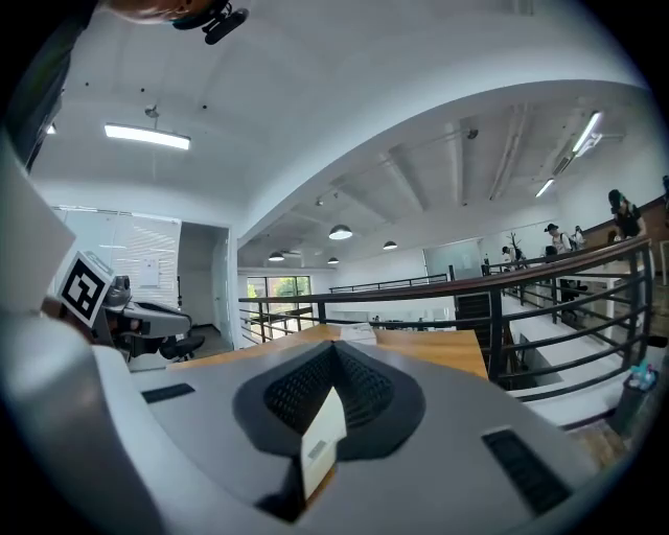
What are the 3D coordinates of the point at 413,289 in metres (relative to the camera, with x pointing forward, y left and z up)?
(0.890, -0.482, -0.156)

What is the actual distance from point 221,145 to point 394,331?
363.0 cm

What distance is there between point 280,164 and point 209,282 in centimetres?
480.0

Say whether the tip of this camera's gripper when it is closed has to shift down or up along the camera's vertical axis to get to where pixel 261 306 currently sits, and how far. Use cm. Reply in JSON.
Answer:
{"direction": "down", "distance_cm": 59.9}

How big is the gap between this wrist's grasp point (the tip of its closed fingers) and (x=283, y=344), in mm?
846

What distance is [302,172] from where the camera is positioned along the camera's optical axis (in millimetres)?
1598

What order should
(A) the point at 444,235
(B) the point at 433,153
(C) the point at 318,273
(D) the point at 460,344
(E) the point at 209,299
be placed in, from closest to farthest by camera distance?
(D) the point at 460,344 < (B) the point at 433,153 < (E) the point at 209,299 < (A) the point at 444,235 < (C) the point at 318,273

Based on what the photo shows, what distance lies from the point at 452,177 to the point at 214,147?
19.138 ft

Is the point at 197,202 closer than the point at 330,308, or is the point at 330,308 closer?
the point at 197,202

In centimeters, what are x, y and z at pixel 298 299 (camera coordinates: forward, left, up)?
(162.8, 37.6, -37.3)

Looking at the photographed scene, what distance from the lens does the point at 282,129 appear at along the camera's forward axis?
2.034 meters

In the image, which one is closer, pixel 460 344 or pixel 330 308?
pixel 460 344

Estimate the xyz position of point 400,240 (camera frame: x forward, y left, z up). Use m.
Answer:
(6.627, -2.963, 1.036)

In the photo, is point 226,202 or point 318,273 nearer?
point 226,202

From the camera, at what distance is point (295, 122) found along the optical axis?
184.9 centimetres

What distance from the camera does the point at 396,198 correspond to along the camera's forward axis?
15.688ft

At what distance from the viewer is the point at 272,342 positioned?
837 millimetres

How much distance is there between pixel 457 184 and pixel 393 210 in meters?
2.383

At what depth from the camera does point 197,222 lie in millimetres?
2211

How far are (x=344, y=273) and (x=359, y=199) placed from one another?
14.128ft

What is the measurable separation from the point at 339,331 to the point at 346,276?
7161mm

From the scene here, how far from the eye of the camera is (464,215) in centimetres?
511.4

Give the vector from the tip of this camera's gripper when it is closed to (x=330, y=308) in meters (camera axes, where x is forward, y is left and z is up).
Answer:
(8.381, 0.160, -2.404)

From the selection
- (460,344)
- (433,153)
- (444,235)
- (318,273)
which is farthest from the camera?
(318,273)

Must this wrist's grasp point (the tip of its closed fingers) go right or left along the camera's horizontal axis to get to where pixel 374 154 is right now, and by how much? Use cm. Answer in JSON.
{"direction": "right", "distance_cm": 36.9}

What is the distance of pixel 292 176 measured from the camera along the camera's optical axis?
1734 millimetres

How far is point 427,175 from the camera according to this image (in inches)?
144.59
